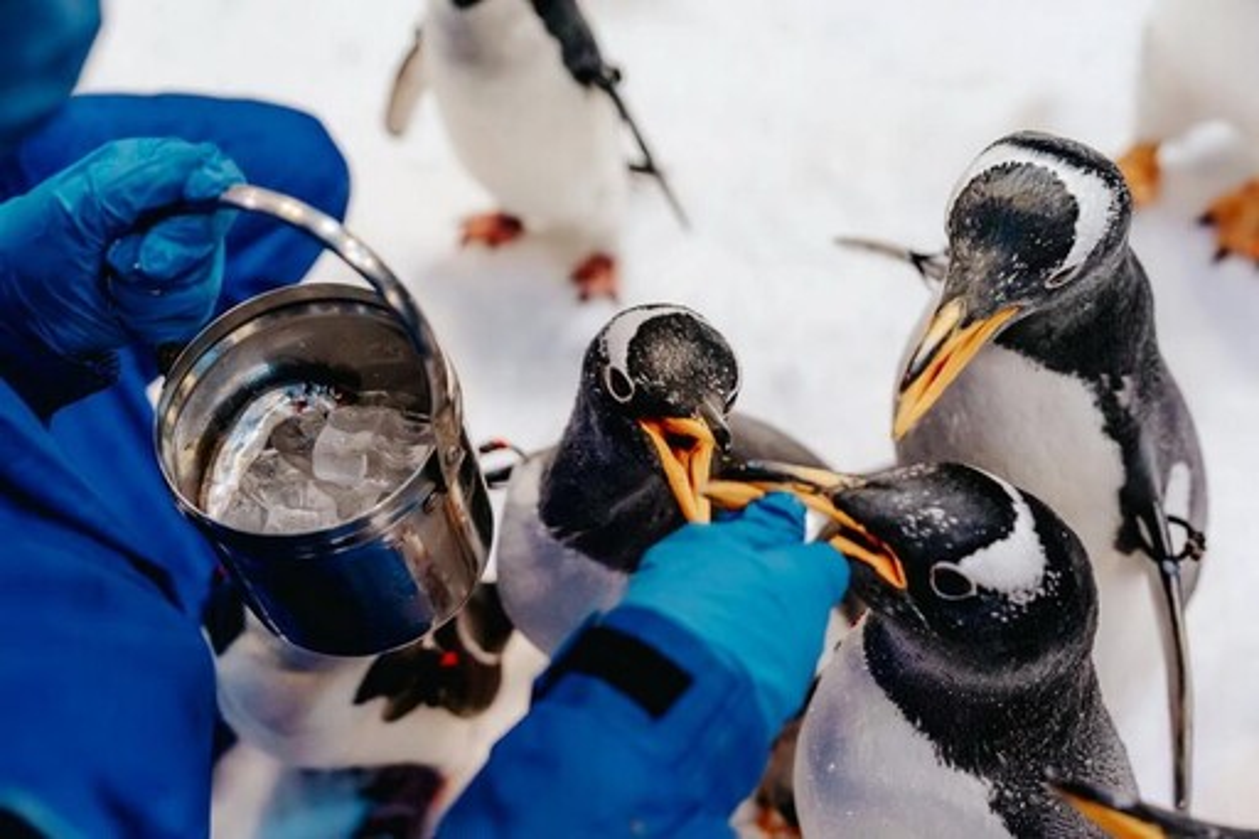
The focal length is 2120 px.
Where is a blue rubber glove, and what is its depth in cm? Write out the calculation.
Pixel: (751, 594)
Edges: (674, 532), (817, 655)
Apparent size = √((817 - 674)² + (655 - 532)²) = 189 px
Actual size ≈ 10.5 cm
Depth = focal length × actual size / apparent size = 2120 × 10.5 / 189 = 117.8 cm
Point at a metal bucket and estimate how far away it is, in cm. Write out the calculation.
Pixel: (343, 355)
Edges: (249, 188), (392, 645)
Apparent size = √((392 - 249)² + (645 - 188)²) = 479 px
Actual size ≈ 30.1 cm
Depth = focal length × actual size / apparent size = 2120 × 30.1 / 479 = 133.2 cm
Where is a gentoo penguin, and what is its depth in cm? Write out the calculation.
Pixel: (1070, 404)
Edges: (992, 148), (1184, 803)
Apparent size = √((1184 - 992)² + (803 - 148)²) = 683 px
Actual size ≈ 46.8 cm
Depth = focal length × actual size / apparent size = 2120 × 46.8 / 683 = 145.3 cm
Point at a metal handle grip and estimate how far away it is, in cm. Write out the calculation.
Pixel: (382, 286)
Edges: (252, 185), (463, 456)
Apparent size = √((463 - 252)² + (456 - 185)²) = 343 px
Actual size ≈ 19.1 cm
Depth = focal length × actual size / apparent size = 2120 × 19.1 / 343 = 118.1 cm
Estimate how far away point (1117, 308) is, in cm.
142.2
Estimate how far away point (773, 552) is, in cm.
120.9
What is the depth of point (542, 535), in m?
1.52
